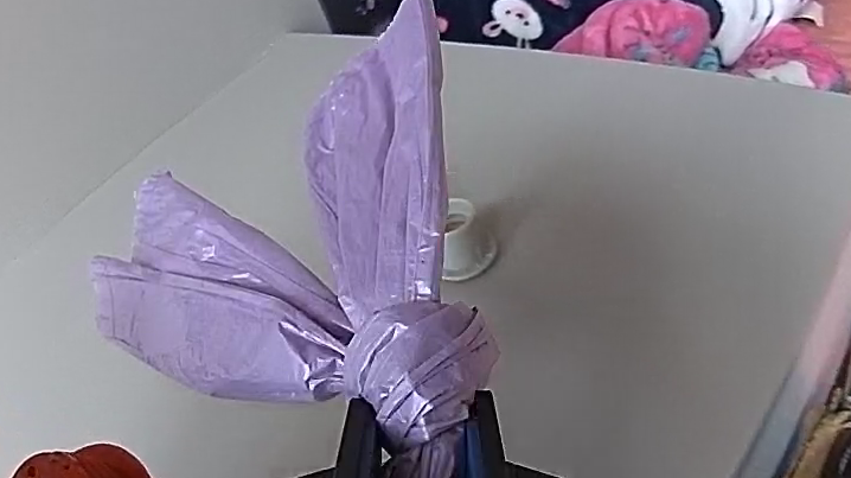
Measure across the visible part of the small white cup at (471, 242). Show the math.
Physical size ~ 3.4 cm
Edges: (471, 202), (471, 279)
Apparent size = 279 - 202 = 77 px
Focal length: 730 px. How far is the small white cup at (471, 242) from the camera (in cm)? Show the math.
Depth = focal length * physical size / apparent size = 730 * 3.4 / 77 = 32.2 cm
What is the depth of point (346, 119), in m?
0.145
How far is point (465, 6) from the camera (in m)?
0.619
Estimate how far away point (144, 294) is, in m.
0.170
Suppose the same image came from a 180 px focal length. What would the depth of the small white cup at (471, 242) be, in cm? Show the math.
Depth = focal length * physical size / apparent size = 180 * 3.4 / 77 = 7.9 cm
